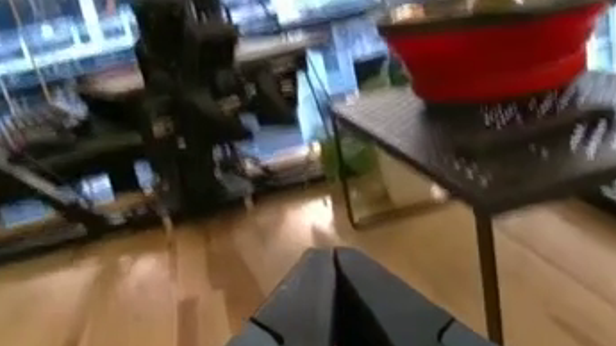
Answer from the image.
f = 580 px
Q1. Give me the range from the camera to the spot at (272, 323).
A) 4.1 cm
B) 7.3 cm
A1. B

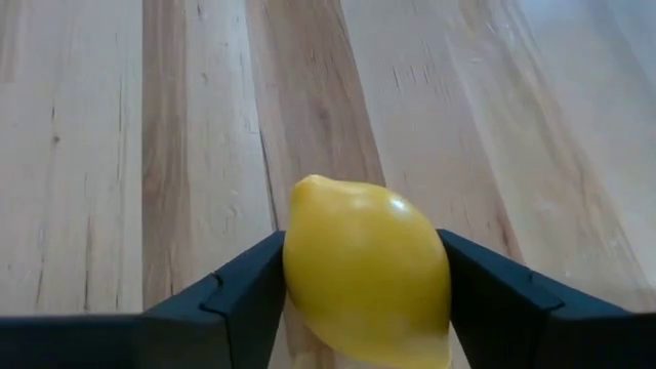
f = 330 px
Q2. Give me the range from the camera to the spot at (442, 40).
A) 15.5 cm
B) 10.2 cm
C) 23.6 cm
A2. A

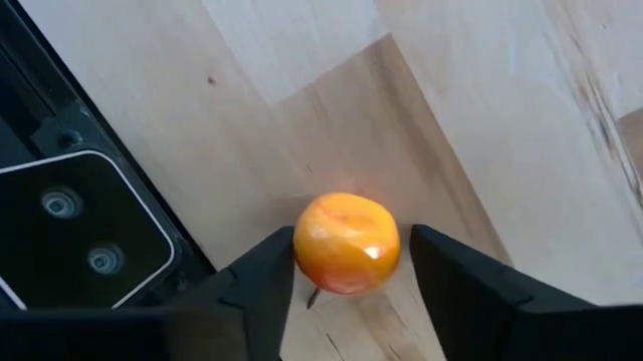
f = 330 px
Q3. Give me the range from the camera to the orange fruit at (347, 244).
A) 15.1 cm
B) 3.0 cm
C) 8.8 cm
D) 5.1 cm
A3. C

